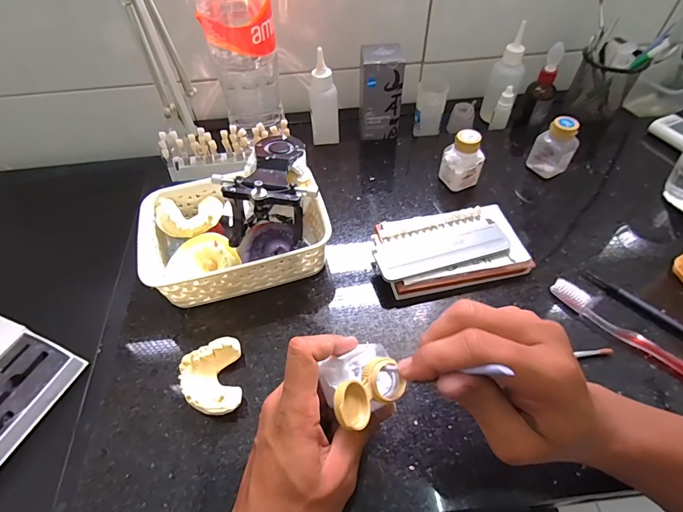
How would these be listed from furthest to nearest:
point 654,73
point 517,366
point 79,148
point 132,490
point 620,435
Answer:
point 79,148
point 654,73
point 132,490
point 620,435
point 517,366

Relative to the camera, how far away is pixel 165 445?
333 mm

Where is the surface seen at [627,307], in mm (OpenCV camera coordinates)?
(300, 54, 401)

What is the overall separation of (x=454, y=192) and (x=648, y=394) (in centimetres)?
29.6

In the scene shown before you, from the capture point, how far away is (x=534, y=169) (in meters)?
0.52

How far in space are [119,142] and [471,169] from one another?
734mm

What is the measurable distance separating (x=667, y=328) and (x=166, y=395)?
1.621 ft

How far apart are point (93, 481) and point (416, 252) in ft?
1.19

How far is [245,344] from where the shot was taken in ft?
1.28

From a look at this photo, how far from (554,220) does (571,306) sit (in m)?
0.13

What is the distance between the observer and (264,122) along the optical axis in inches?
21.86

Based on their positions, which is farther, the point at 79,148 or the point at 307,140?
the point at 79,148

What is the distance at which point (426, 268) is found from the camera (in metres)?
0.41

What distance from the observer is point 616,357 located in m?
0.36

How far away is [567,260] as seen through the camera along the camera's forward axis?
0.44 m

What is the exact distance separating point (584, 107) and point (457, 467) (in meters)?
0.59

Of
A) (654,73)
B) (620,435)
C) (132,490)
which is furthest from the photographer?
(654,73)

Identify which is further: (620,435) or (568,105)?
(568,105)

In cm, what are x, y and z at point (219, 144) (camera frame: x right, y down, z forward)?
(-15.1, -13.8, 47.1)

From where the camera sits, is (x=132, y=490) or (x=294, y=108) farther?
(x=294, y=108)

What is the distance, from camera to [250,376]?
371mm

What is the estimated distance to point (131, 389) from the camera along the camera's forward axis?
0.36 metres

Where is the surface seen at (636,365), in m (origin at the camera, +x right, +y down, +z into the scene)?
(0.278, 0.103, 0.361)
